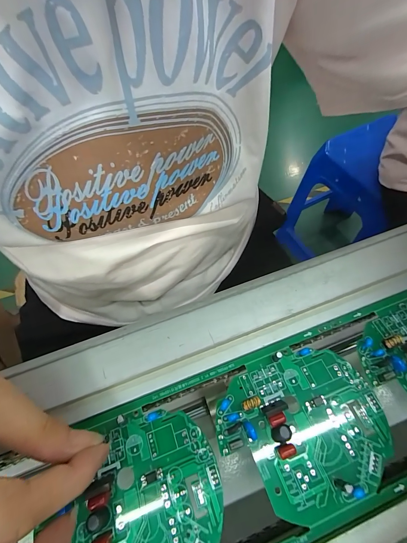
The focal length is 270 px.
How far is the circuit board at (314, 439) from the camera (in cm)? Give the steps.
Edge pixels: (247, 364), (367, 498)
Physical size ≈ 10.4 cm
Size in pixels = √((367 − 247)² + (498 − 364)²) = 180 px
Distance from the camera = focal length × physical size ÷ size in pixels = 270 × 10.4 ÷ 180 = 15.6 cm
